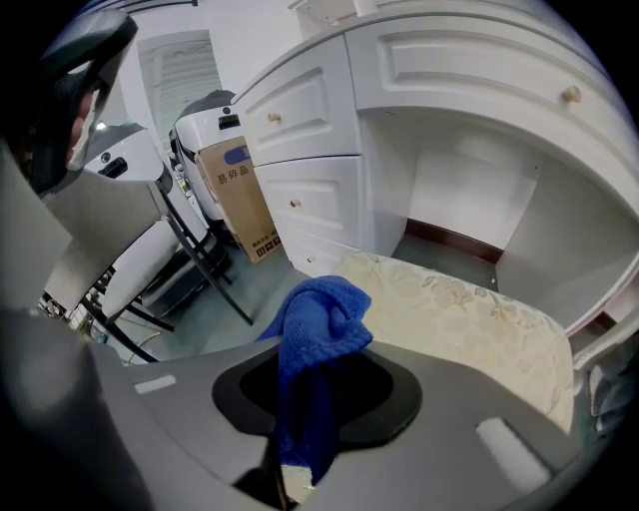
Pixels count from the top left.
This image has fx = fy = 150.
Checking: how far is the spot at pixel (x=327, y=308) from my camera right now? 9.5 centimetres
How far does the spot at pixel (x=236, y=234) lie from the point of view of this shot? 74.9 centimetres
nearer the camera? the spot at pixel (x=448, y=335) or the spot at pixel (x=408, y=283) the spot at pixel (x=448, y=335)
